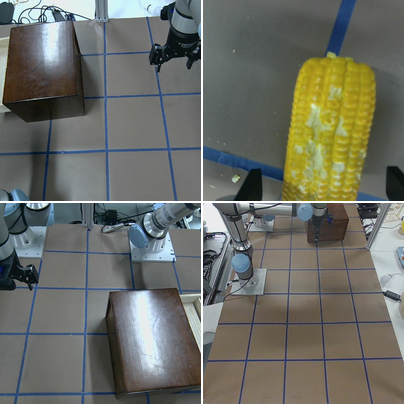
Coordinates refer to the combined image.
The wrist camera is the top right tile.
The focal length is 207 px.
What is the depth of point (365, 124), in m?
0.116
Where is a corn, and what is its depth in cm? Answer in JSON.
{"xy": [330, 137], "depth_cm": 11.3}
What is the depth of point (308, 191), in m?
0.119
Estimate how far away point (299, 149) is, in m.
0.122
